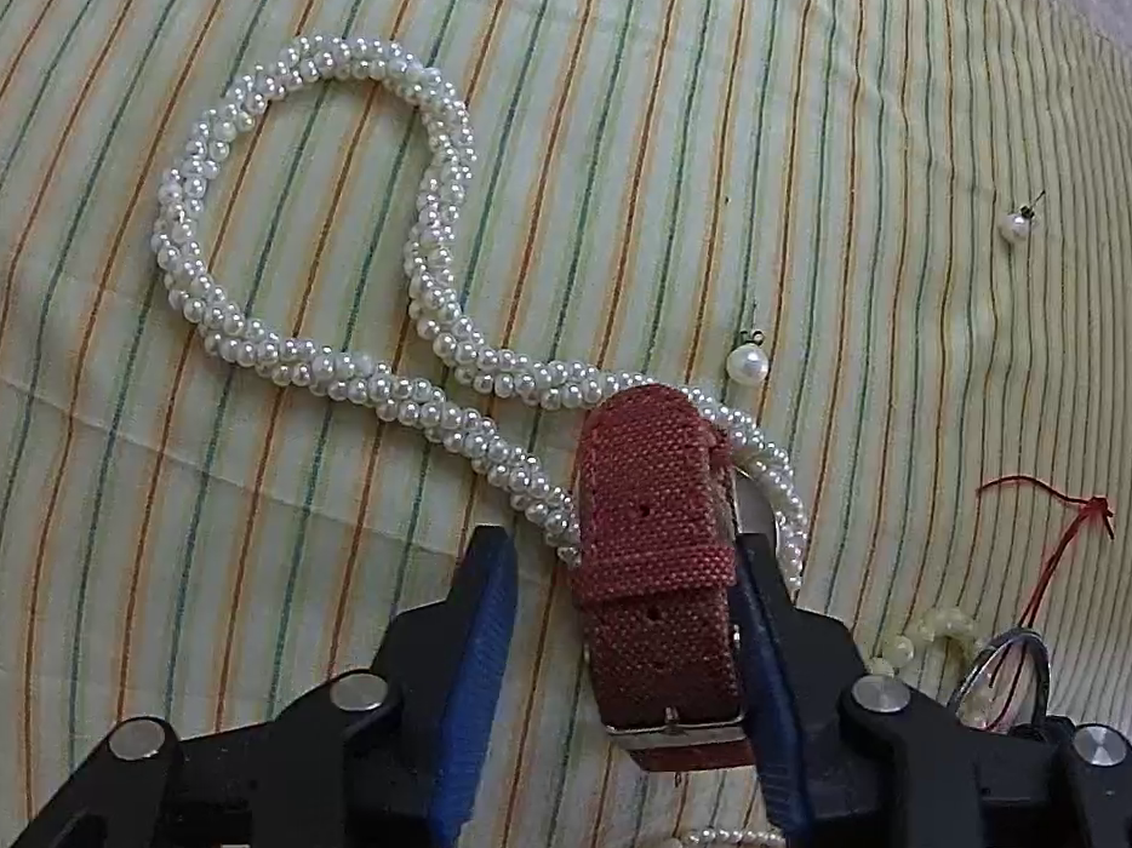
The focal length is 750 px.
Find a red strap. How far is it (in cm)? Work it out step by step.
Location: (655, 573)
Opposite edges: (572, 585), (735, 573)
Span in the image = √((735 − 572)² + (585 − 573)²) = 163 px
Physical span ≈ 2.2 cm
Distance = focal length × physical span / span in the image = 750 × 2.2 / 163 = 10.1 cm
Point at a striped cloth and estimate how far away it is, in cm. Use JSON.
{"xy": [68, 497], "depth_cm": 9.9}
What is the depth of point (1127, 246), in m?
0.231
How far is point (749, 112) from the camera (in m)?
0.164
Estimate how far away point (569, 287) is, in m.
0.140
